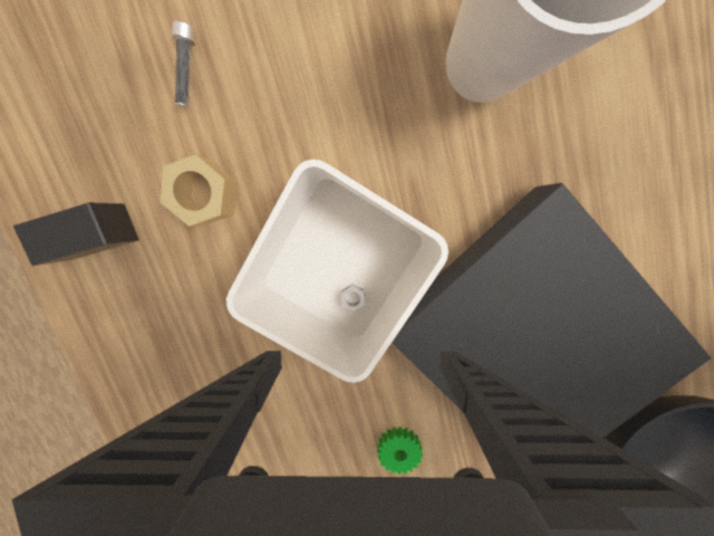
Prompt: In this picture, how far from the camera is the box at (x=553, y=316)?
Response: 18.4 cm from the camera.

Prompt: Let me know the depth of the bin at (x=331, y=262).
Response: That's 20.8 cm.

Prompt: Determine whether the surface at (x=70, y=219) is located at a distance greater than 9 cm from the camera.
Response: Yes.

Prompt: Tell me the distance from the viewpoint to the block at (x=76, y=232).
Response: Approximately 18.1 cm.

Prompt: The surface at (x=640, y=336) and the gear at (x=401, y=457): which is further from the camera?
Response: The gear at (x=401, y=457) lies farther out.

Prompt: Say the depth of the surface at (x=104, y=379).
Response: Around 23.3 cm.

